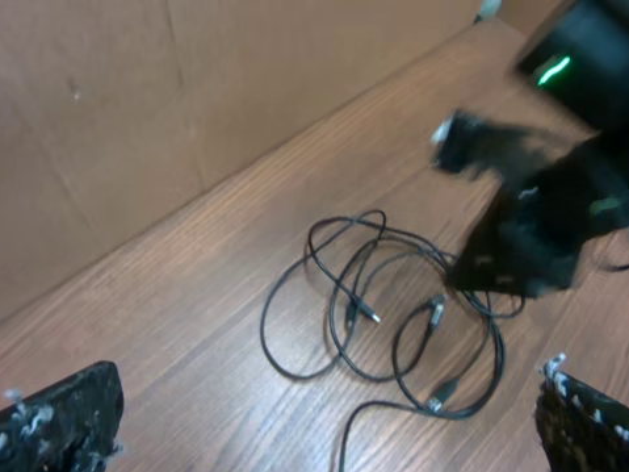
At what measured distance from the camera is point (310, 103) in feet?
2.081

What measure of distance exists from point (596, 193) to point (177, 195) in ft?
1.533

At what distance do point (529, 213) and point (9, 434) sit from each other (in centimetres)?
28.2

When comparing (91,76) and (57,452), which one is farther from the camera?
(91,76)

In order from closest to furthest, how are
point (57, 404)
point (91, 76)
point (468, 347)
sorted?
point (57, 404) → point (91, 76) → point (468, 347)

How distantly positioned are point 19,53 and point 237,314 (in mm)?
325

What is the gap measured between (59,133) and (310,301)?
0.316m

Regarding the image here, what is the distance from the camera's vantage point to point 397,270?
0.566 metres

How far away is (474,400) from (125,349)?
405 mm

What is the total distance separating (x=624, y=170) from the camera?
22.8cm

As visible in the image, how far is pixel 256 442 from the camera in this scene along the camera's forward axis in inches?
17.69

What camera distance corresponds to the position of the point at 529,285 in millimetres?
286

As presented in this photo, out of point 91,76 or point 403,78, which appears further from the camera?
point 403,78

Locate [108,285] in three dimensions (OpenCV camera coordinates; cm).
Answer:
(-24.5, 5.9, 51.9)

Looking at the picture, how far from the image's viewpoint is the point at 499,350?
1.712 ft

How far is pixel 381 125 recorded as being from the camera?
2.283ft

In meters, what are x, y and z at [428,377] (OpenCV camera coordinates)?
(0.136, 0.168, 0.498)

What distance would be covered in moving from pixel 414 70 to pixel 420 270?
0.407 m

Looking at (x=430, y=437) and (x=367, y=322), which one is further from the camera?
(x=367, y=322)

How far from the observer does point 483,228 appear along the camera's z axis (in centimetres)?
29.3

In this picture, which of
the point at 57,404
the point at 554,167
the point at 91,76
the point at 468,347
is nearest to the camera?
the point at 57,404

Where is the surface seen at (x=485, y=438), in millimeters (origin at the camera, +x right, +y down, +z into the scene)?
(194, 229, 470)

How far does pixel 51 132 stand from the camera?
1.235 feet
